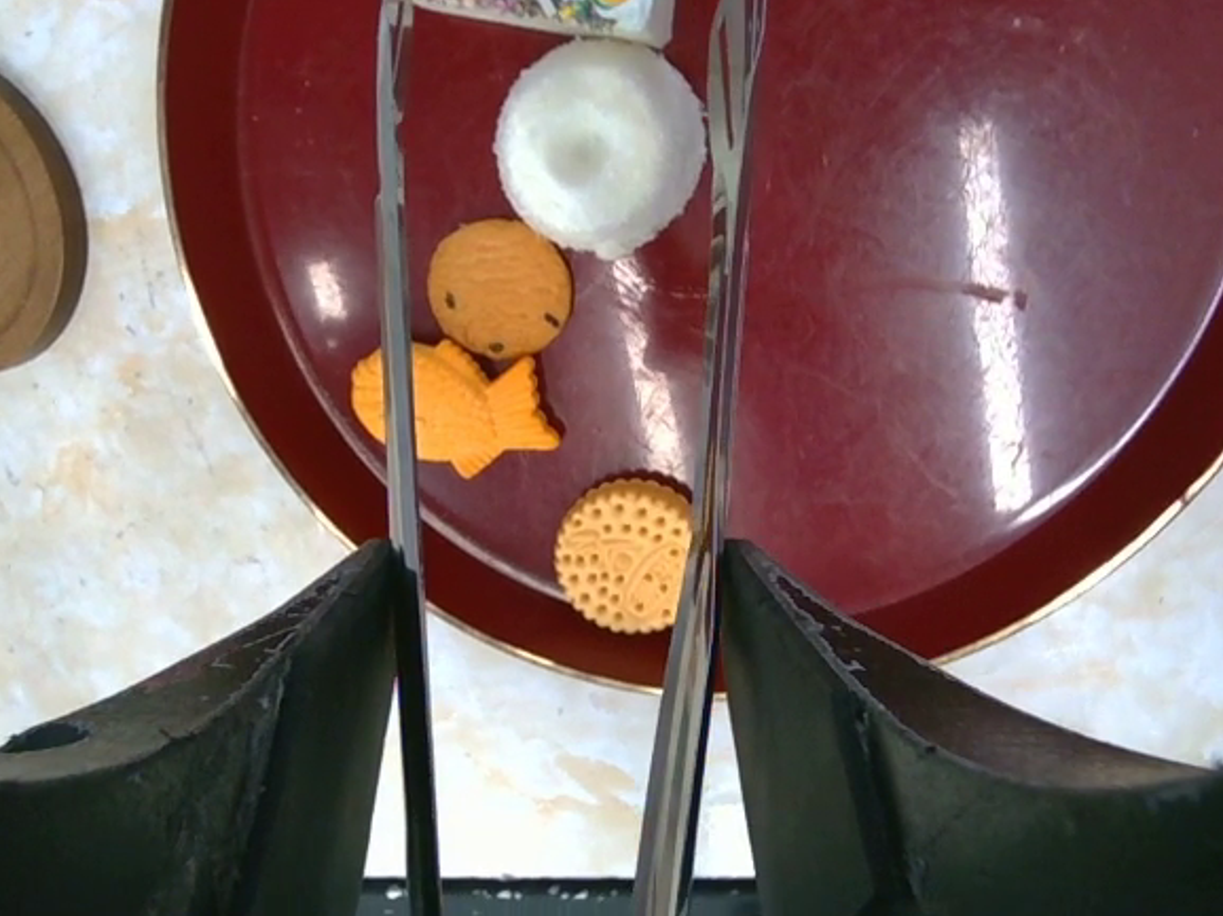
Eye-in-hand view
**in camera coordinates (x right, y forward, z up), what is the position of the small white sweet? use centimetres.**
[0.4, 22.8, 7.6]

